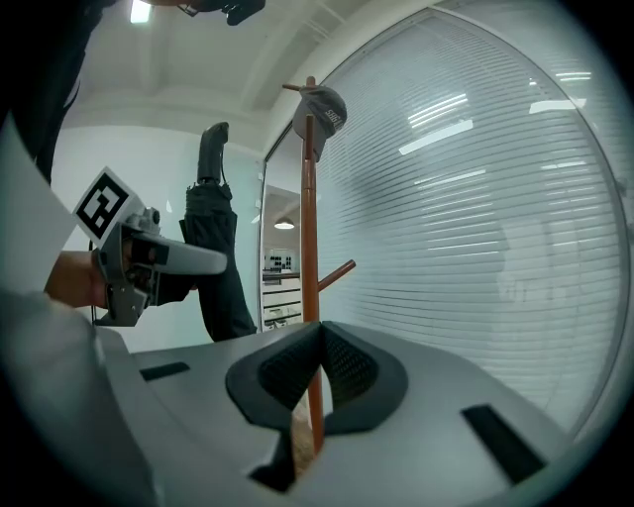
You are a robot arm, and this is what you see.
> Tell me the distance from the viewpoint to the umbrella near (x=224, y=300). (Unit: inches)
6.1 in
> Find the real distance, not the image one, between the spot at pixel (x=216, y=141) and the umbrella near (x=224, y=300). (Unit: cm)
21.2 cm
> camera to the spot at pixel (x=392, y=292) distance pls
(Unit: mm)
434 mm
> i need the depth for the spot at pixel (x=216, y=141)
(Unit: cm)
15.5 cm
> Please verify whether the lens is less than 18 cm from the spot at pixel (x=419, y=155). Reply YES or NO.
NO
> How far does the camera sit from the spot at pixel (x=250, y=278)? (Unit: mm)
1487 mm
